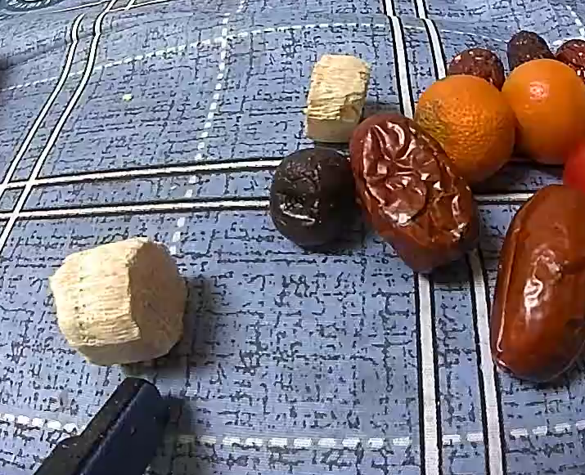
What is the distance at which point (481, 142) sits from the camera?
5.06 inches

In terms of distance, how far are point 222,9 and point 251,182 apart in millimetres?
122

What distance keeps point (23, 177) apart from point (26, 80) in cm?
7.7

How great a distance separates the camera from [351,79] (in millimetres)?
146

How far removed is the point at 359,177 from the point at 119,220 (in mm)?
79

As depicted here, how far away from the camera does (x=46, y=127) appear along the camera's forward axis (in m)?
0.194

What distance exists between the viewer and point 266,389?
0.117 metres

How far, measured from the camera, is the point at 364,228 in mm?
142

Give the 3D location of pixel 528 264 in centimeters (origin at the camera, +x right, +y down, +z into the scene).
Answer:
(5.1, 0.6, 10.0)

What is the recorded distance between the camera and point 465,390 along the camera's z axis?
109mm

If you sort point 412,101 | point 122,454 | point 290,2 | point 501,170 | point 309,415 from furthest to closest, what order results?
1. point 290,2
2. point 412,101
3. point 501,170
4. point 309,415
5. point 122,454

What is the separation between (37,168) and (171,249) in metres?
0.079

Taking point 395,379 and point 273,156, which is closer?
point 395,379

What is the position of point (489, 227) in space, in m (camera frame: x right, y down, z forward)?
(0.056, -0.003, 0.136)

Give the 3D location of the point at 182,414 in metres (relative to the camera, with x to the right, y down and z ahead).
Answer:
(-0.028, 0.043, 0.116)

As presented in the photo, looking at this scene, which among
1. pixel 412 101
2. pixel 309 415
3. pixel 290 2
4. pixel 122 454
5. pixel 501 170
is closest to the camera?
pixel 122 454

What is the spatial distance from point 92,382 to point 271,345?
0.050 meters

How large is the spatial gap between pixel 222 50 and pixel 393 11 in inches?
3.09

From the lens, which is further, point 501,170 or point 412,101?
point 412,101

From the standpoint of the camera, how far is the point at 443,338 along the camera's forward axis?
0.387ft

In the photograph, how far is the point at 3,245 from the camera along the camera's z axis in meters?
0.157

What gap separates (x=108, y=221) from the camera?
156mm
